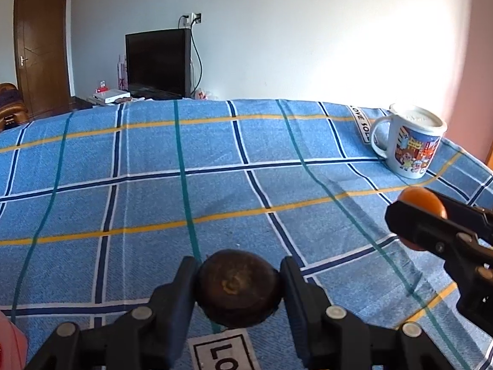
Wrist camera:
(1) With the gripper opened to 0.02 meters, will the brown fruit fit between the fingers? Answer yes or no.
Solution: no
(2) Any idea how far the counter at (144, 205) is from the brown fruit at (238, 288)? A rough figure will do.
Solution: 0.17 meters
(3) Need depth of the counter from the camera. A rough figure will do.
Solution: 0.24 meters
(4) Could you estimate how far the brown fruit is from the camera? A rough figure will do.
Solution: 0.10 meters
